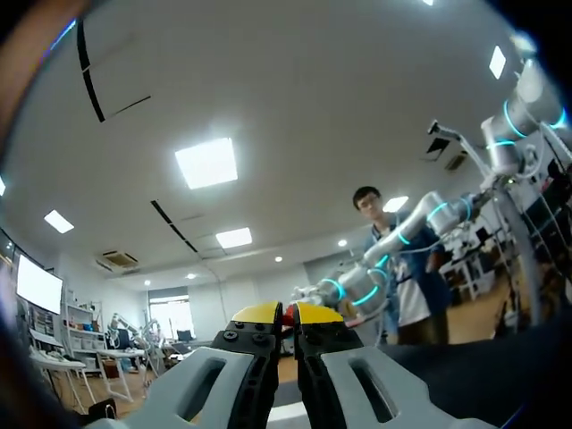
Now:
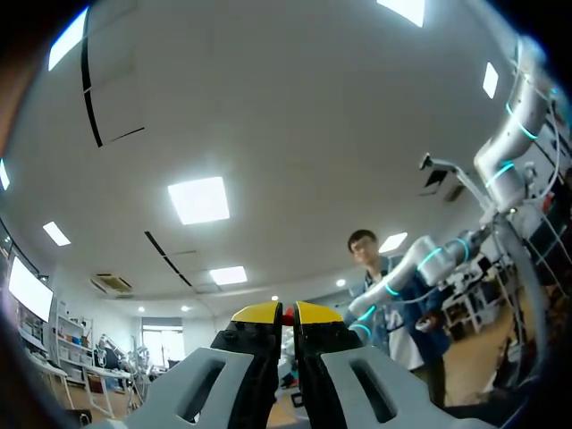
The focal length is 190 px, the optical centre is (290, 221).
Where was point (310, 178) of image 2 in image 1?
[317, 138]
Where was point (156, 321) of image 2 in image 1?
[163, 292]
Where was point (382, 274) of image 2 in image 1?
[390, 228]
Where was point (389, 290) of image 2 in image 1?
[401, 238]
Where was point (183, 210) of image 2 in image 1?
[190, 175]
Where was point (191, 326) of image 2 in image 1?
[197, 294]
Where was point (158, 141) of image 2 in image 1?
[164, 108]
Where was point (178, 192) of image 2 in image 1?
[185, 157]
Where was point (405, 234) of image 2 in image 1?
[406, 198]
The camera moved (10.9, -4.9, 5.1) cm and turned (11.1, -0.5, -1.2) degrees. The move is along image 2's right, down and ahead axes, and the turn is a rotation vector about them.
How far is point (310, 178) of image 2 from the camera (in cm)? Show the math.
In image 1: (317, 138)
Lens distortion: too large to triangulate
Estimated depth: about 203.1 cm
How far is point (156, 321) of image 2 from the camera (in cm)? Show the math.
In image 1: (163, 292)
Lens distortion: too large to triangulate
Estimated depth: about 422.2 cm
